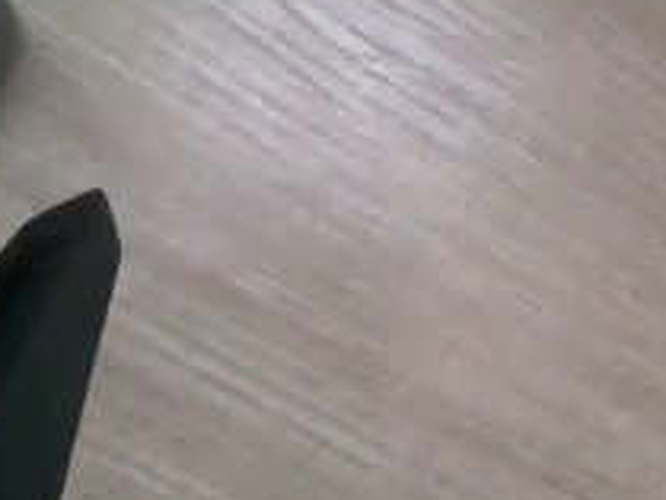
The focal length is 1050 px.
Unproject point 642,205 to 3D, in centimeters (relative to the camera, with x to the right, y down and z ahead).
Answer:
(8.2, -1.2, 27.0)

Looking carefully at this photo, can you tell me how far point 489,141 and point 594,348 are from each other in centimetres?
6.0

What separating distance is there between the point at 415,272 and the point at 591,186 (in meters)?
0.052

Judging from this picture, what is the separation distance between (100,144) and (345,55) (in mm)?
62

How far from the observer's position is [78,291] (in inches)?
4.63

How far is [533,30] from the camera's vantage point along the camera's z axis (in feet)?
0.871

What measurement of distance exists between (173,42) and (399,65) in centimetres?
5.5

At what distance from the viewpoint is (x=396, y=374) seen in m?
0.257

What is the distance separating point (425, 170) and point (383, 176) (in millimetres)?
11

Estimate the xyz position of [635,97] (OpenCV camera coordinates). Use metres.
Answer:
(0.081, -0.041, 0.270)

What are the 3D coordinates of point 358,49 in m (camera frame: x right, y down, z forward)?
(0.007, -0.049, 0.258)

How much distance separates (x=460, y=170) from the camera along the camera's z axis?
0.857ft

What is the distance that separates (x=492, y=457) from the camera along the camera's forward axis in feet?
0.853

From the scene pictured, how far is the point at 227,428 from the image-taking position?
0.249m

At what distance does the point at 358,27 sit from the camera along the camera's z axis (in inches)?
10.16

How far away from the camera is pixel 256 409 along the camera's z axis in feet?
0.822

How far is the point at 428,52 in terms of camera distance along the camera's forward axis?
26.1cm

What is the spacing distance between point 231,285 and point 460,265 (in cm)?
5.7
